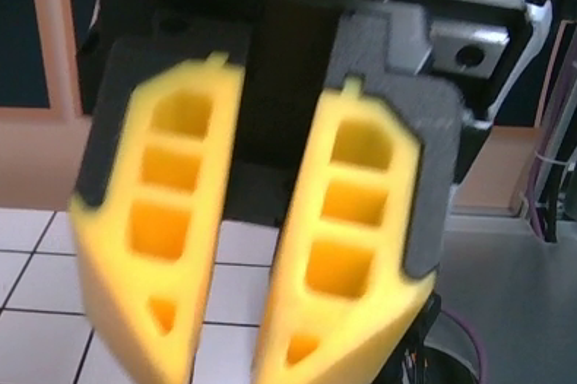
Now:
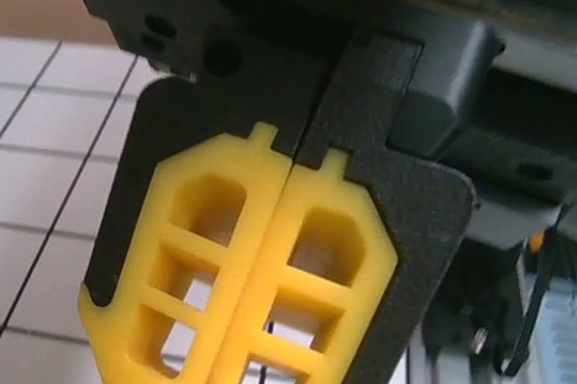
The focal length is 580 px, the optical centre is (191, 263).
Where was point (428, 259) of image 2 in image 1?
moved
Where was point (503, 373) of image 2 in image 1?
out of view
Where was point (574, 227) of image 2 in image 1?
[449, 347]
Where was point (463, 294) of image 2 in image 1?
out of view
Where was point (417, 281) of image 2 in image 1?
moved
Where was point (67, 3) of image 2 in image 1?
out of view
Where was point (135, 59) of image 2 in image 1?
[51, 219]
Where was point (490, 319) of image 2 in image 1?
out of view
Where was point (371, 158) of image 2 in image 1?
moved
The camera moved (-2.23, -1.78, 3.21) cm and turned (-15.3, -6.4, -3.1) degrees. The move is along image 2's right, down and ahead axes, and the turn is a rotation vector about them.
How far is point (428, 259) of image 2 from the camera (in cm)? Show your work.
Match in image 1: it moved, so can't triangulate
Depth ≈ 8.5 cm
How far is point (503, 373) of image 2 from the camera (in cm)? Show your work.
Match in image 1: out of view, so can't triangulate
Depth ≈ 39.7 cm
